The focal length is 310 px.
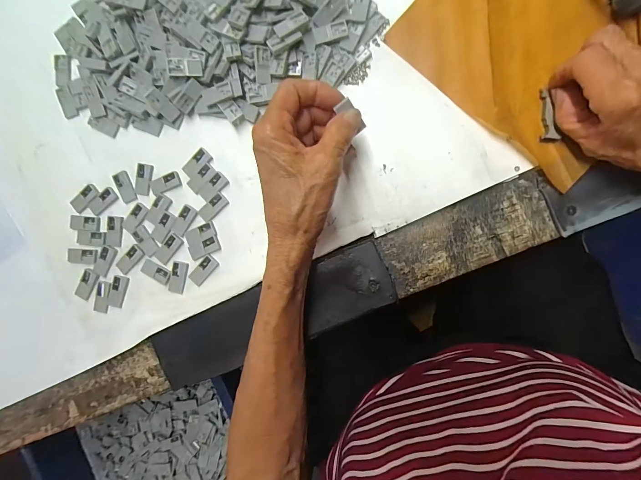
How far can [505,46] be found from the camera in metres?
0.259

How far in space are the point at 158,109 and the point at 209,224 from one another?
4.39 inches

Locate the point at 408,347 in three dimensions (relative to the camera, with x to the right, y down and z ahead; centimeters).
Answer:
(12.0, 14.7, 42.4)

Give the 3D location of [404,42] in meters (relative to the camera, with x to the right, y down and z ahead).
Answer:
(0.072, -0.169, 0.266)

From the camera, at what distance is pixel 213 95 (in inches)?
10.54

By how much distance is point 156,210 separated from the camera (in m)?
0.286

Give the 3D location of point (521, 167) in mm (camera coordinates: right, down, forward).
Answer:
(166, -59, 256)

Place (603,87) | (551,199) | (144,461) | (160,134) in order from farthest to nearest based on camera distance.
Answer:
(144,461), (160,134), (551,199), (603,87)

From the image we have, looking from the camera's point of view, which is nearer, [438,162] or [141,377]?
[438,162]

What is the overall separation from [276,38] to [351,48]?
63 millimetres

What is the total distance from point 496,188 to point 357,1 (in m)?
0.196

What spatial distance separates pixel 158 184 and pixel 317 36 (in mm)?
191

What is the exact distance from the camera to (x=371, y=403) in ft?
0.983

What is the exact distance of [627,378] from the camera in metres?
0.325

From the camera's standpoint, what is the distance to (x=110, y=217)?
11.42 inches

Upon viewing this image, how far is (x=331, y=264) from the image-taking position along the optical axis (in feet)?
0.858

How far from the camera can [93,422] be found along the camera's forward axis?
501 mm

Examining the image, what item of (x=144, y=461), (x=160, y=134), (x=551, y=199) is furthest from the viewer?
(x=144, y=461)

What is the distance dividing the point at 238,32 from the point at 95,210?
206mm

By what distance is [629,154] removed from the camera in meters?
0.210

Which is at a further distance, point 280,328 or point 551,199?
point 551,199

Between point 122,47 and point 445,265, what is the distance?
13.34 inches

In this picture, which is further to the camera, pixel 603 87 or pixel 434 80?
pixel 434 80
